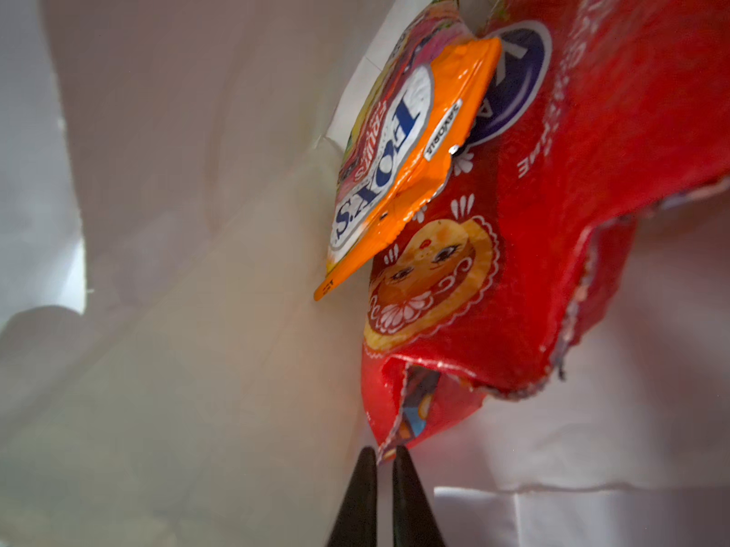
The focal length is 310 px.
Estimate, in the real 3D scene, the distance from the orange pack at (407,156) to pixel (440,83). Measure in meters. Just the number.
0.027
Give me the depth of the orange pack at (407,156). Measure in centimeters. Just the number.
12.9
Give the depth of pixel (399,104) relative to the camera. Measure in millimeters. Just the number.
140
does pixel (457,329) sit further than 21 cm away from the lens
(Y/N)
N
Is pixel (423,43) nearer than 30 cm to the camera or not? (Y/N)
Y
